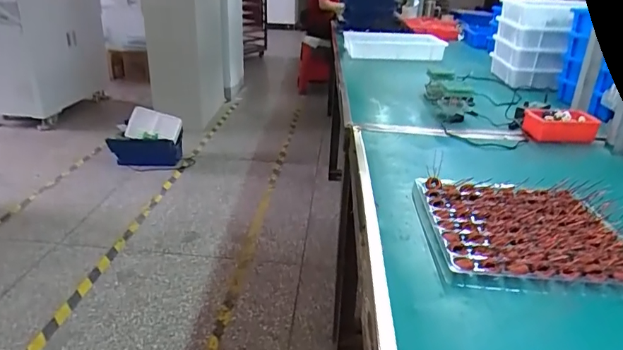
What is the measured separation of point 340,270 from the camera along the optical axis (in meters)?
1.346

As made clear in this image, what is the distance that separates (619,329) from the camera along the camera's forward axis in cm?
50.9

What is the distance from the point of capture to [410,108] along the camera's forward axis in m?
1.590

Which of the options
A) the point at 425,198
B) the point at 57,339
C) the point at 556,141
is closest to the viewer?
the point at 425,198

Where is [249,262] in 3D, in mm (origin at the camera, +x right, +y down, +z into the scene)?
(-239, 337, 1756)

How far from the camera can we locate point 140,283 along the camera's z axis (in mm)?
1625

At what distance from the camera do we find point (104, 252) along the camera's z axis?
69.33 inches

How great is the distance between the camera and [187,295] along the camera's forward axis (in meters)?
1.590

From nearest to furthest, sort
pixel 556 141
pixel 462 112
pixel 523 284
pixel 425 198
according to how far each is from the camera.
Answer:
pixel 523 284 → pixel 425 198 → pixel 556 141 → pixel 462 112

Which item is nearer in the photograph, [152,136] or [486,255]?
[486,255]

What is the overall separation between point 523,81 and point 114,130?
2.000 metres

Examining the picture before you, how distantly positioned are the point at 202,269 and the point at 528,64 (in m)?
1.356

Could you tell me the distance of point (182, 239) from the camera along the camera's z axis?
1903mm

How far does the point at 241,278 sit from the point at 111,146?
117.8cm

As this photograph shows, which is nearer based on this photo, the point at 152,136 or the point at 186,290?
the point at 186,290

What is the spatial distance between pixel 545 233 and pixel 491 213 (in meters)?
0.081

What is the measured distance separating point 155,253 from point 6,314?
50.1 cm

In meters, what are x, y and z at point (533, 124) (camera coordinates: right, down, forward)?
(0.542, -0.123, 1.108)

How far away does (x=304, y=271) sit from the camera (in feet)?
5.716

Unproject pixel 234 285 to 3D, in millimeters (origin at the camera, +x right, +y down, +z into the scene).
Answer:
(-277, 399, 1640)

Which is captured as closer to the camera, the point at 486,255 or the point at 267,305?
the point at 486,255

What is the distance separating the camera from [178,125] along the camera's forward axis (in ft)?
8.137

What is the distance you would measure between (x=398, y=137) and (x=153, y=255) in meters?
1.131
